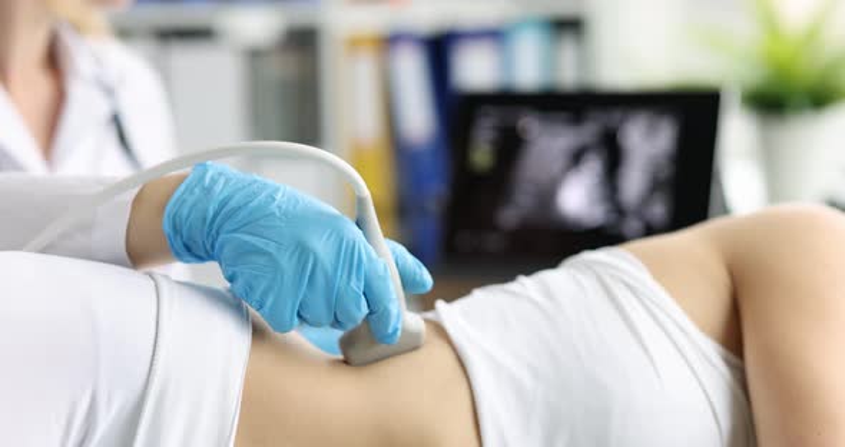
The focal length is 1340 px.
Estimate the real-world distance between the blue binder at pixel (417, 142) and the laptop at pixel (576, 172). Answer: approx. 0.40 metres
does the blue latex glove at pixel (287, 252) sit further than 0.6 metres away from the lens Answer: yes
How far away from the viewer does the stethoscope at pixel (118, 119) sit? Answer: approx. 1.34 metres
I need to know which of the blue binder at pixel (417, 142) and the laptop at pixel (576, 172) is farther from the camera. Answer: the blue binder
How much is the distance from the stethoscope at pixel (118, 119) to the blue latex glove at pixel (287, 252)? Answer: approx. 0.48 metres
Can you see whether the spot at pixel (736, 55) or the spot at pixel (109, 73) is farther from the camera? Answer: the spot at pixel (736, 55)
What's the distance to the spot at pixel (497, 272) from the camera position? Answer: approx. 1.46 metres
